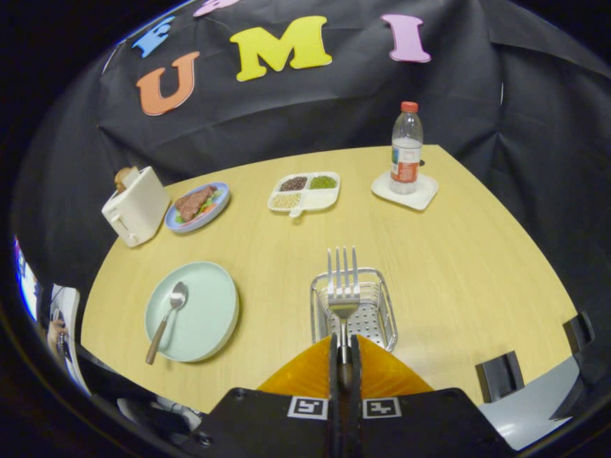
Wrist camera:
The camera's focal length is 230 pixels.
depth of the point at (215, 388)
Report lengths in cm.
Around 22.0 centimetres
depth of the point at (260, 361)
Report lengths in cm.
Around 25.0 centimetres
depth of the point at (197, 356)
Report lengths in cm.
Around 24.4 centimetres
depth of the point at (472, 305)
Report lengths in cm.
Around 22.8 centimetres
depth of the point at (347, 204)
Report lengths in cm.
Around 47.3 centimetres
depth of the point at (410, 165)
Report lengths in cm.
Around 40.2 centimetres
